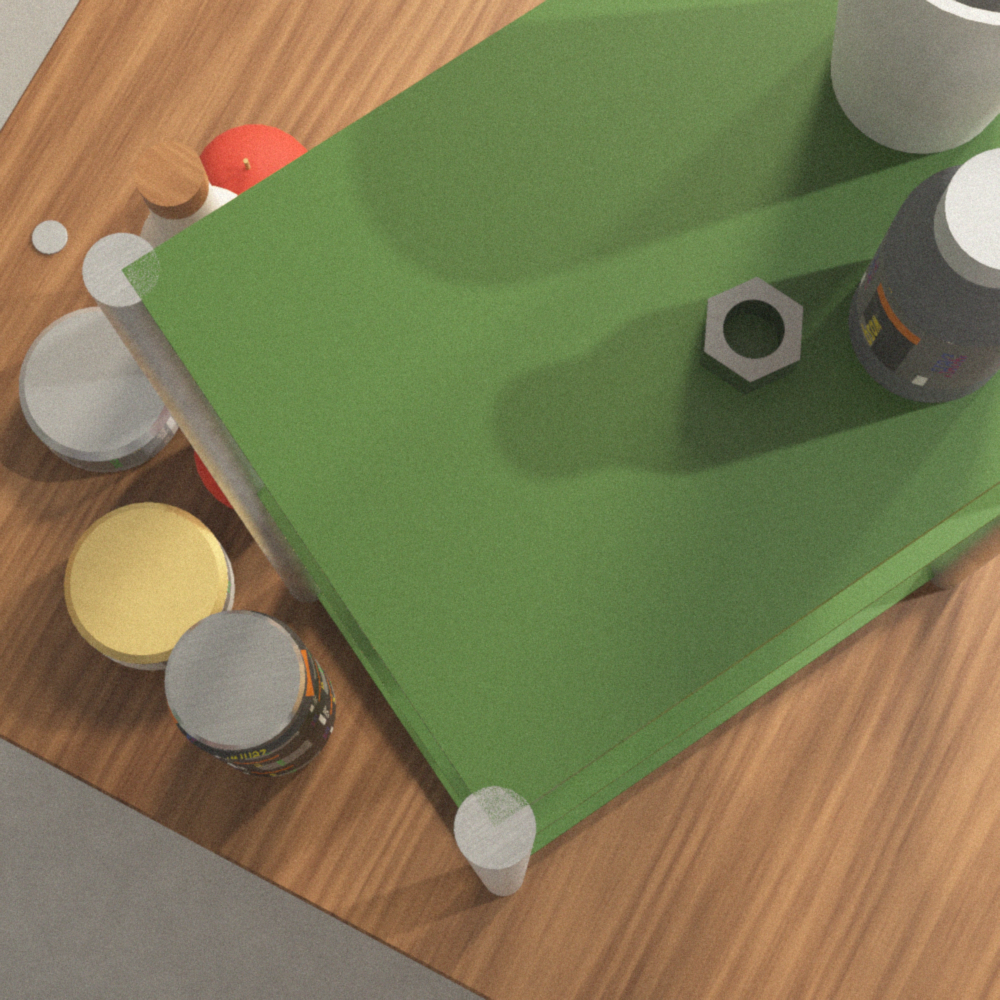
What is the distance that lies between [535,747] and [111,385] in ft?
1.916

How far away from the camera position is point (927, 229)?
479 mm

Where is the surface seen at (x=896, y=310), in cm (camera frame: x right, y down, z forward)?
(9.9, -4.7, 50.1)

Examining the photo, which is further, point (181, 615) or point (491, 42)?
point (181, 615)

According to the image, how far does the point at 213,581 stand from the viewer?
103.6 cm

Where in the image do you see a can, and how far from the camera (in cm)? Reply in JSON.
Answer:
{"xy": [91, 396], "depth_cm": 105.7}

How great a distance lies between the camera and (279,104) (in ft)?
3.700

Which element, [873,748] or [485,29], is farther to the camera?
[485,29]

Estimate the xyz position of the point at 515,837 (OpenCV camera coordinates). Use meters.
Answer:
(0.004, 0.088, 0.525)

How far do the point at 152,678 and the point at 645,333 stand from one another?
57.3cm

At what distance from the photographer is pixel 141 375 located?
3.475 ft

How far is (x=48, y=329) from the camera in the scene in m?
1.066

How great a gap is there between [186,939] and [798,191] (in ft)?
4.621

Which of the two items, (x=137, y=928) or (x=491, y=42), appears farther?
(x=137, y=928)

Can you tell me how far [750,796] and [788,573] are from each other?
1.732 feet

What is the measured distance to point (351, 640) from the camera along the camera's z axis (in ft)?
3.450

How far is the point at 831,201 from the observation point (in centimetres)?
56.1

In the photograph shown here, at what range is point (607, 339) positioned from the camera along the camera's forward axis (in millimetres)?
553

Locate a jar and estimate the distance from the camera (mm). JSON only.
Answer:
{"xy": [250, 693], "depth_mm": 917}
